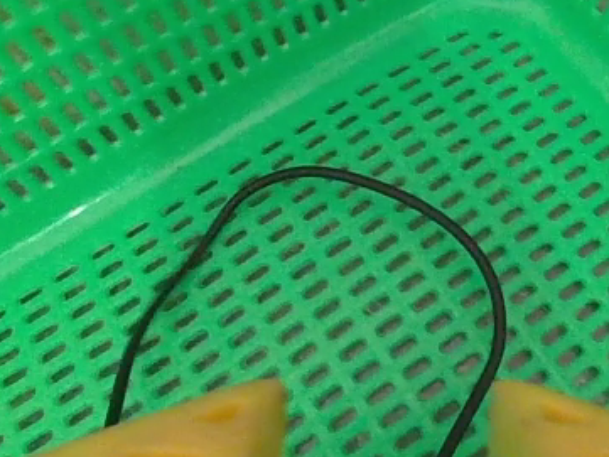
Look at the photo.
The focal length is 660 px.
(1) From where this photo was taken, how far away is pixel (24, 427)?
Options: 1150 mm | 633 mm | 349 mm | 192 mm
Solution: 192 mm
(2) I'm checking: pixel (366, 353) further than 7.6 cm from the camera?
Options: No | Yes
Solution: Yes
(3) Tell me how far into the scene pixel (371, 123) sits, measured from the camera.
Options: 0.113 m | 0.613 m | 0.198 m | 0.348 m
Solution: 0.198 m
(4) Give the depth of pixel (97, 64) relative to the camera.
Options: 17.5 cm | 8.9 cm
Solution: 17.5 cm
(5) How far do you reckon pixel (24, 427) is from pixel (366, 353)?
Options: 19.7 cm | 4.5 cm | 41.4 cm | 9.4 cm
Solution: 9.4 cm
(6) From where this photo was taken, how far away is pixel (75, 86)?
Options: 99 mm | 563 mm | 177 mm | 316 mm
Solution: 177 mm
